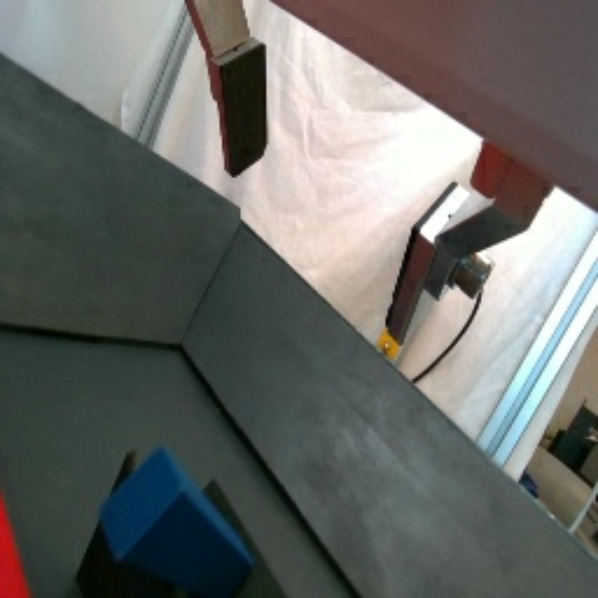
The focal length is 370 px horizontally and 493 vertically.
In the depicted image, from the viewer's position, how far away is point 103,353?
413 millimetres

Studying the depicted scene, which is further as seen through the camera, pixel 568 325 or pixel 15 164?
pixel 568 325

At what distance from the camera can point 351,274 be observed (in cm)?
63.9

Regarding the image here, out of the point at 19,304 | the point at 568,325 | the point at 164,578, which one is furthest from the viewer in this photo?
the point at 568,325

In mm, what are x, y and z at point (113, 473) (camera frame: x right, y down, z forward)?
(-149, 107, 303)

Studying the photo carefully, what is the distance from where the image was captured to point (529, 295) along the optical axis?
0.521 m

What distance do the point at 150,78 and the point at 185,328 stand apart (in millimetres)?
650

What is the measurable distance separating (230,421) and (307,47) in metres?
0.623

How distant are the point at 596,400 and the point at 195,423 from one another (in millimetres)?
5085

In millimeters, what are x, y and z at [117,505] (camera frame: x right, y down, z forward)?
(-74, 65, 154)

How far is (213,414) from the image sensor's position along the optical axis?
0.460 metres

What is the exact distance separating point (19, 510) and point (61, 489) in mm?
30

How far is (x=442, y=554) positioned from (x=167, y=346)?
38.8 centimetres

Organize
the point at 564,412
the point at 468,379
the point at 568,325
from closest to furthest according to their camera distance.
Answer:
the point at 568,325 → the point at 468,379 → the point at 564,412

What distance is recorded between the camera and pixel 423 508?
0.403m

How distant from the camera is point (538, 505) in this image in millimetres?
406

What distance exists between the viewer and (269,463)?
0.429 meters

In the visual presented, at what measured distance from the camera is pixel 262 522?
369 millimetres

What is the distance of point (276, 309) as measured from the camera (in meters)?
0.555

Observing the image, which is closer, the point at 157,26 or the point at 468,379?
the point at 468,379

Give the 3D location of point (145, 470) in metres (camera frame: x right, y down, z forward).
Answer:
(-0.064, 0.056, 0.159)

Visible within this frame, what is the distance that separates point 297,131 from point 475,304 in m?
0.435
